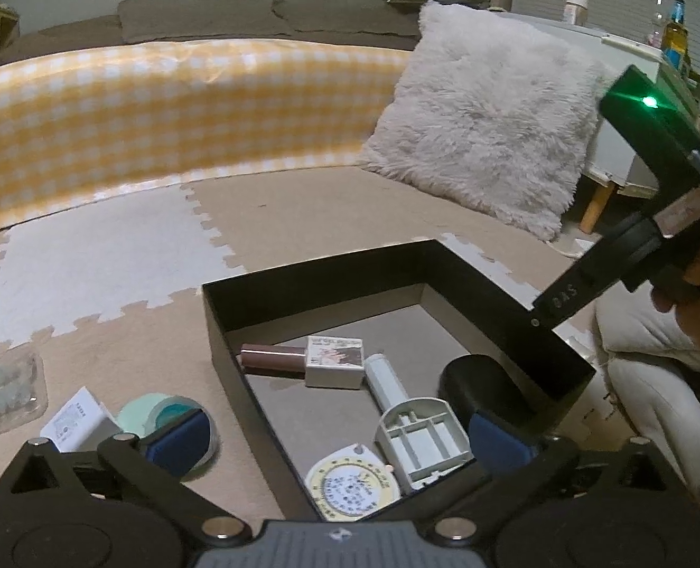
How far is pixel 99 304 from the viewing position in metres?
0.311

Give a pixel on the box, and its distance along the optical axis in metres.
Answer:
(568, 366), 0.233 metres

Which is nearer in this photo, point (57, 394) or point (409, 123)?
point (57, 394)

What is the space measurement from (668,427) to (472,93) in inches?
20.56

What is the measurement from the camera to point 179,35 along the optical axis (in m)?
1.229

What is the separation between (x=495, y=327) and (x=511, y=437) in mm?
198

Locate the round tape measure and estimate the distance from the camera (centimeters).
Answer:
(354,488), 18.7 centimeters

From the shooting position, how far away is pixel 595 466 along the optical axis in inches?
2.91

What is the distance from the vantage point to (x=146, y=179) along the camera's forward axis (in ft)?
1.746

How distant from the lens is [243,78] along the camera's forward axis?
49.8 cm

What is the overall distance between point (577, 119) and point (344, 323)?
499mm

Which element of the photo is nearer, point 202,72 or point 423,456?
point 423,456

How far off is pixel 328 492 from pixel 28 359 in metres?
0.265

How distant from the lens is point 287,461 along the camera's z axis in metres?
0.147

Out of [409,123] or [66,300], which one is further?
[409,123]

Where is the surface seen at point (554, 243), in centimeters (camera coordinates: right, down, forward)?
(32.7, -7.1, 57.0)

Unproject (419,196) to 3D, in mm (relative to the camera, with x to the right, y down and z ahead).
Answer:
(111, -141, 618)

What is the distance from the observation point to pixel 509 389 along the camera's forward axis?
243 mm

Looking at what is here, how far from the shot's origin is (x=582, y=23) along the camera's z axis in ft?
1.819
